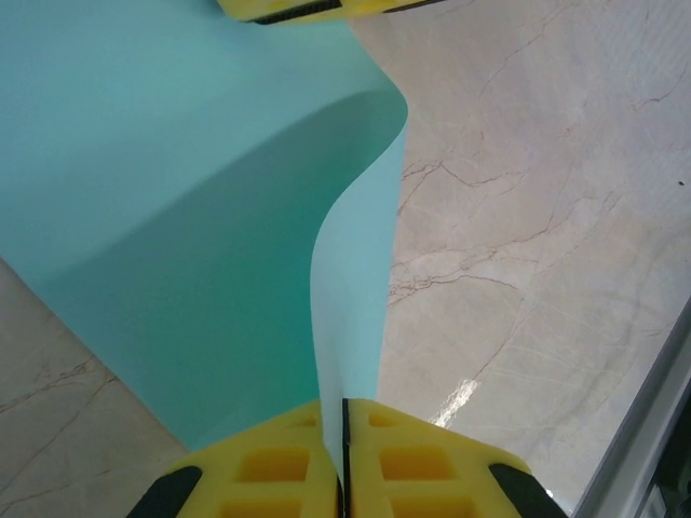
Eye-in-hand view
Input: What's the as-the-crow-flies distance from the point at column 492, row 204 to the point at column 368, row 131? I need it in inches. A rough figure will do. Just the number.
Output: 2
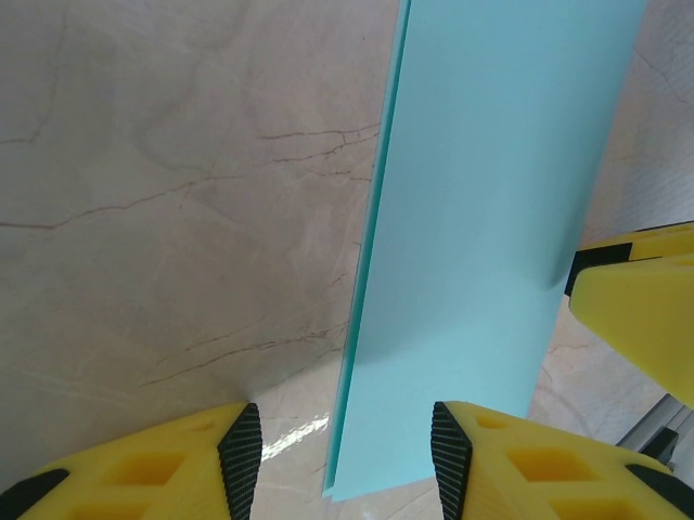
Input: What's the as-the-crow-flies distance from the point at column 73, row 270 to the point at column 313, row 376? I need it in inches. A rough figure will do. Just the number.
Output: 2
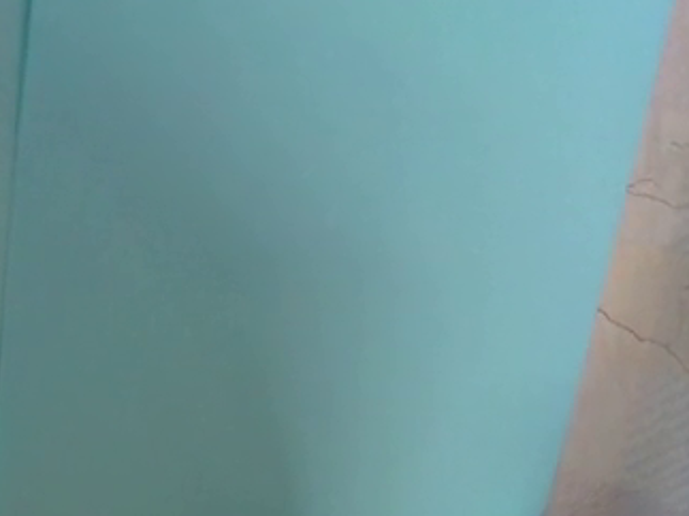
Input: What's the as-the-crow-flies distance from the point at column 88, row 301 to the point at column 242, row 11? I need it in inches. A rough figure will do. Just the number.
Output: 1
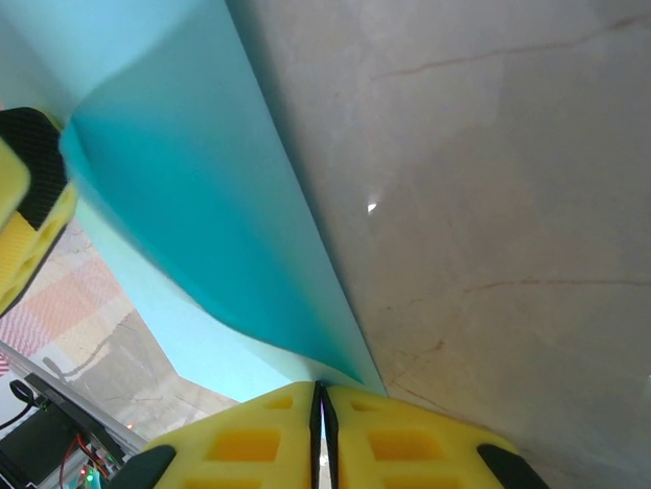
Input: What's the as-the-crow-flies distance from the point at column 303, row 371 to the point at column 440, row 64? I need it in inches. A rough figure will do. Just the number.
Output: 3
